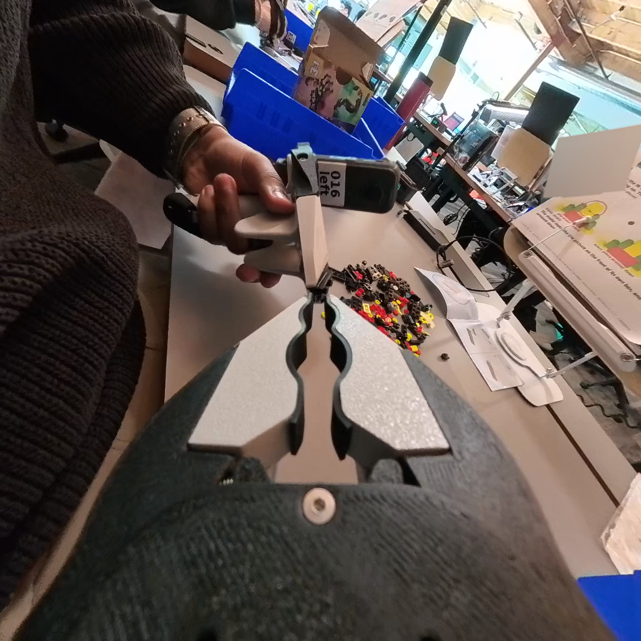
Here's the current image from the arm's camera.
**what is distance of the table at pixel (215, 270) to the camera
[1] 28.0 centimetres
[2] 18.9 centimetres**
1

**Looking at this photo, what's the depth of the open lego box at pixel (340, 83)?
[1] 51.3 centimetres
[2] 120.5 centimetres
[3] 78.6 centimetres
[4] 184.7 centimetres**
1

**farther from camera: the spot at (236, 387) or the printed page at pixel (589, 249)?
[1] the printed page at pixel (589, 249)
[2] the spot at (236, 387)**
1

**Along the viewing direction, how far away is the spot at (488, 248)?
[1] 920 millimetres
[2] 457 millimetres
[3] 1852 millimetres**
3

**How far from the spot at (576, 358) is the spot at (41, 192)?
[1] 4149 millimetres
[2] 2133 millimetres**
1

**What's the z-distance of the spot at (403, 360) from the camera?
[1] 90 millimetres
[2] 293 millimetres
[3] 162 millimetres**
1

